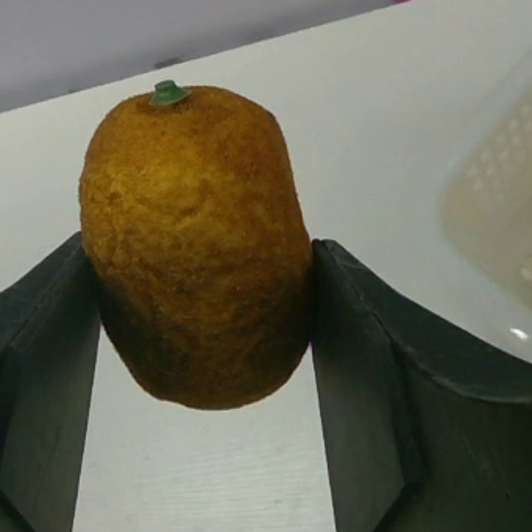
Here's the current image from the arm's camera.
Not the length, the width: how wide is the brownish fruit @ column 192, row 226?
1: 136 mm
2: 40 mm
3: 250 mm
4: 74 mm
2
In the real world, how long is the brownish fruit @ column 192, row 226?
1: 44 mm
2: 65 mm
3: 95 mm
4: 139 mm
2
